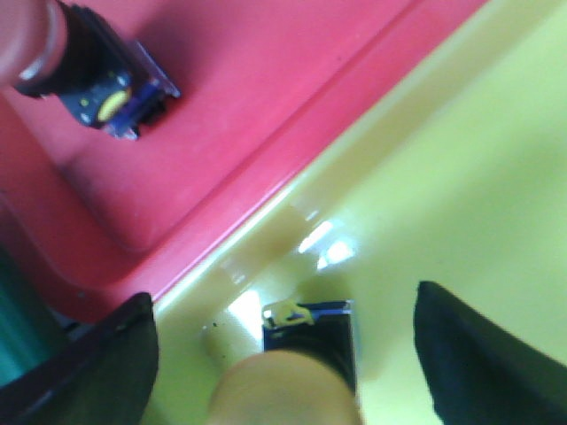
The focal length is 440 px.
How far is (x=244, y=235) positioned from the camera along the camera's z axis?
0.501 ft

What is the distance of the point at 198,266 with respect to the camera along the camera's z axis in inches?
6.06

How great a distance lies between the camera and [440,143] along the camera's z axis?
16.7 centimetres

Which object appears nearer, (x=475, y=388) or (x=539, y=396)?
(x=539, y=396)

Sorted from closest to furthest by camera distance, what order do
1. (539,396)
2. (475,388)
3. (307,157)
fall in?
(539,396)
(475,388)
(307,157)

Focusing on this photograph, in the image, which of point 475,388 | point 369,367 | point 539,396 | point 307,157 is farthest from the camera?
point 369,367

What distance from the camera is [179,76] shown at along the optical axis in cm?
18.9

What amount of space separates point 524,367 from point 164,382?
0.123 meters

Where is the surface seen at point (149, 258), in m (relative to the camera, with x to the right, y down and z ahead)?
(-0.048, 0.020, 0.160)

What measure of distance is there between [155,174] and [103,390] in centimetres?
11.7

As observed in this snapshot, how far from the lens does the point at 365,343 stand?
0.564 feet

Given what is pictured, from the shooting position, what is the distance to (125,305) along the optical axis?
0.350 feet

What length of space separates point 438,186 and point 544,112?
4.5 cm

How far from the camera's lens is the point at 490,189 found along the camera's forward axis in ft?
0.534

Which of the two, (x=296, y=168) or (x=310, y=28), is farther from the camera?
(x=310, y=28)

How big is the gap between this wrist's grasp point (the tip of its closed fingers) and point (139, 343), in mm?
39

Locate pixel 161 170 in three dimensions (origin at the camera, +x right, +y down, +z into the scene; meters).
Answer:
(-0.052, -0.014, 0.190)

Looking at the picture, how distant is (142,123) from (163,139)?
1.1cm

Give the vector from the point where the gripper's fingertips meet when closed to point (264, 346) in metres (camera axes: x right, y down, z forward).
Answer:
(-0.008, 0.017, 0.031)

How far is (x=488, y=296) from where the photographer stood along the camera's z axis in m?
0.163

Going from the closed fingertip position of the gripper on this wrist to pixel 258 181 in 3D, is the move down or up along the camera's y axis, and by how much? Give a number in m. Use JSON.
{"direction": "up", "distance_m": 0.039}

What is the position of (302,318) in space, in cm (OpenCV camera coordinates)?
(0.8, 4.0, 14.9)

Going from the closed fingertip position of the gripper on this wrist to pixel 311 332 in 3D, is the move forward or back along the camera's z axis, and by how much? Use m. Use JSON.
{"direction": "forward", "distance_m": 0.032}

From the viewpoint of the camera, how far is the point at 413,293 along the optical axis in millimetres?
169

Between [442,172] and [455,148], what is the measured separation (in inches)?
0.40

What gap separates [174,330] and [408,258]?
93mm

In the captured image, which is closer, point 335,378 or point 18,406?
point 18,406
